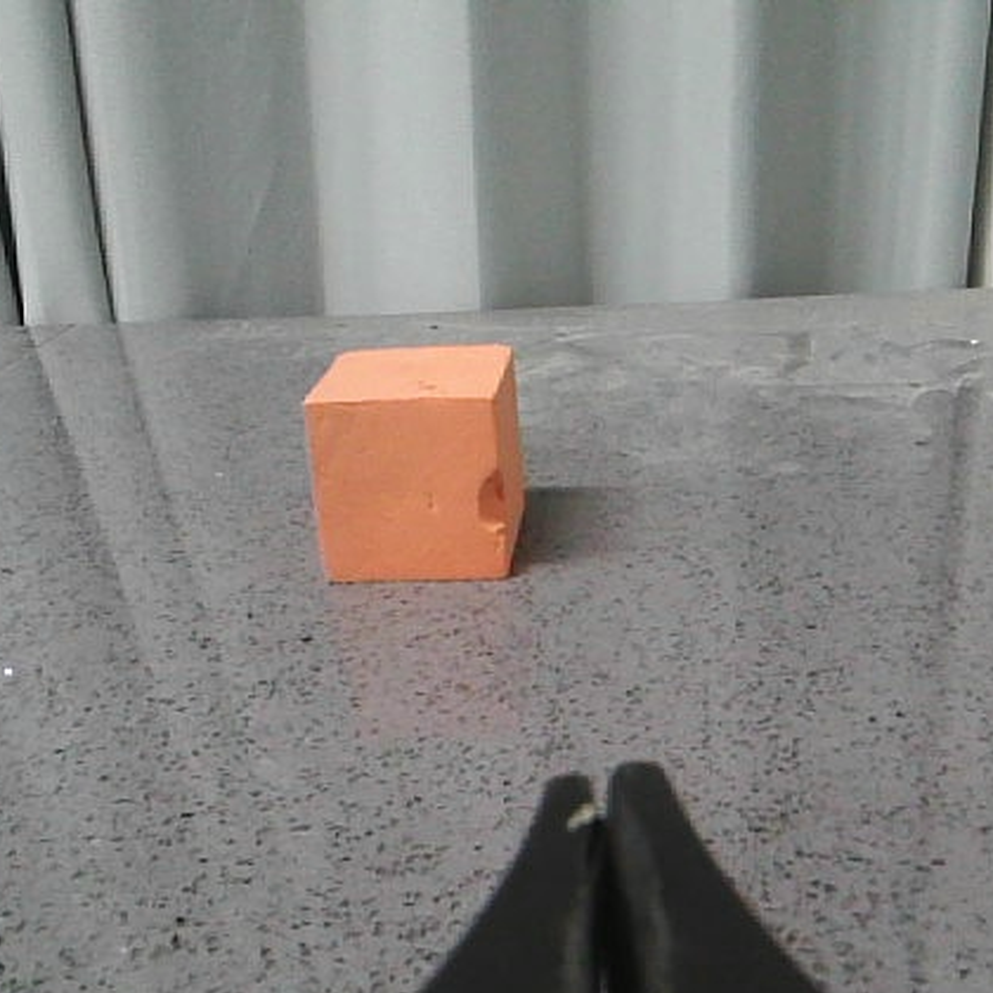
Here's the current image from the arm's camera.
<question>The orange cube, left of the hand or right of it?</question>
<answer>Left</answer>
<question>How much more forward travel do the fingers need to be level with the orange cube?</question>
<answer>24.7 centimetres</answer>
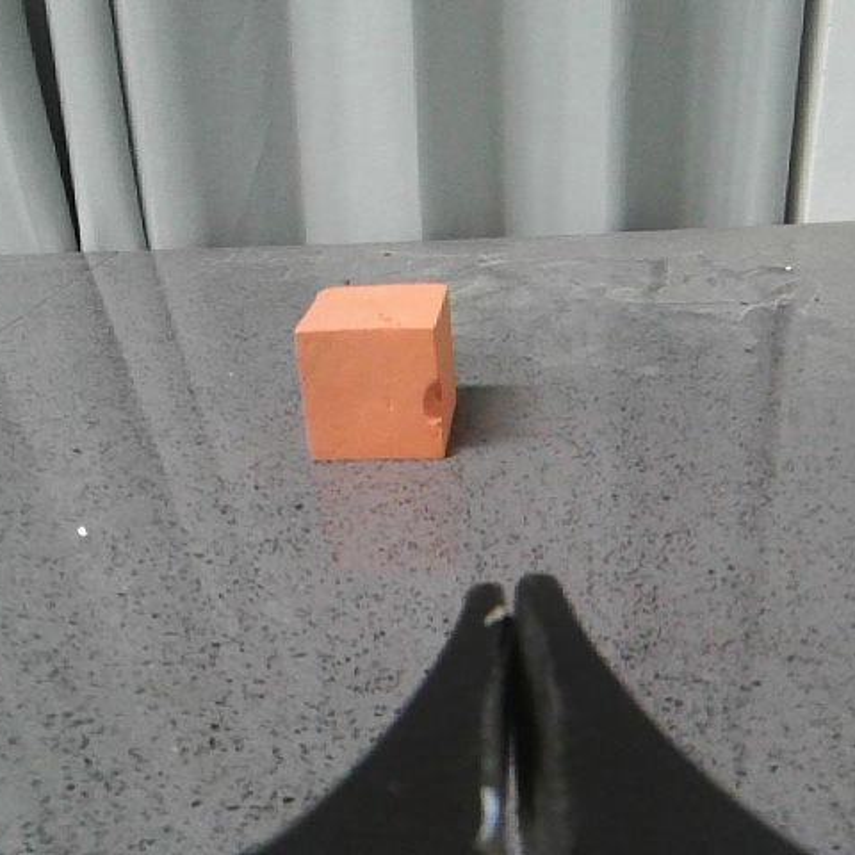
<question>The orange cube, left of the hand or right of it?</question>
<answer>Left</answer>
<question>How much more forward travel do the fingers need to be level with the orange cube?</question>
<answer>25.2 centimetres</answer>
